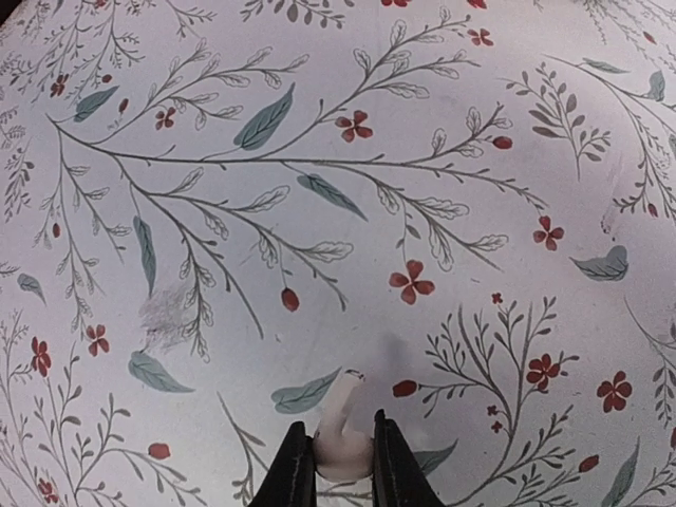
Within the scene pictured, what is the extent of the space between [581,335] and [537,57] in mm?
121

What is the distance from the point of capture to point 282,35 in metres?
0.146

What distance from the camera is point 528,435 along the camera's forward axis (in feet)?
0.343

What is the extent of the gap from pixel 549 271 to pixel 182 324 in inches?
5.39

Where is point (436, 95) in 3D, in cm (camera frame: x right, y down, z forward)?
(3.9, -6.2, 13.2)

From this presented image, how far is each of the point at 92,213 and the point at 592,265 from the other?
8.38 inches

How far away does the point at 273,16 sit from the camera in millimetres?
150

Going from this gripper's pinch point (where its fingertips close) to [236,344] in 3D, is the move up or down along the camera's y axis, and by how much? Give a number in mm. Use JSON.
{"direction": "up", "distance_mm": 19}

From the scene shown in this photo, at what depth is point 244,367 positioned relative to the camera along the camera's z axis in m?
0.120

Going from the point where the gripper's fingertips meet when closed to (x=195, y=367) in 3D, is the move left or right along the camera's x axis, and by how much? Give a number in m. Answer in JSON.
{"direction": "left", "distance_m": 0.055}

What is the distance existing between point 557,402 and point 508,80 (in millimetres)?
129

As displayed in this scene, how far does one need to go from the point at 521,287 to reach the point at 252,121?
0.396 ft

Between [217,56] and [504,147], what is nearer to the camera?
[504,147]

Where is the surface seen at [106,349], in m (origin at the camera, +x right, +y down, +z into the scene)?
(-0.099, 0.042, 0.128)

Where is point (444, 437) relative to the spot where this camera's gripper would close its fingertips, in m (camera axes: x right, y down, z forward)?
(0.034, 0.011, 0.015)

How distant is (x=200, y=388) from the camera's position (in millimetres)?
121

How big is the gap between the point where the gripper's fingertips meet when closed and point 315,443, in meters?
0.009

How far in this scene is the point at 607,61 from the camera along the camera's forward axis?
0.127 meters

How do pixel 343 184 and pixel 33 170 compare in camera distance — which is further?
pixel 33 170

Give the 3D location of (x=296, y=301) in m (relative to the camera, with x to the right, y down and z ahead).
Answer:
(-0.015, 0.017, 0.123)

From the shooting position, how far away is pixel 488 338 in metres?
0.113

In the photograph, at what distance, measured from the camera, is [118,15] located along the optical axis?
16.9cm

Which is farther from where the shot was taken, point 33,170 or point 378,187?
point 33,170

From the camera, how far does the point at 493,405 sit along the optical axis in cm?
10.8

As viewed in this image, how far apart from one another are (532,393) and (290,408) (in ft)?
0.279
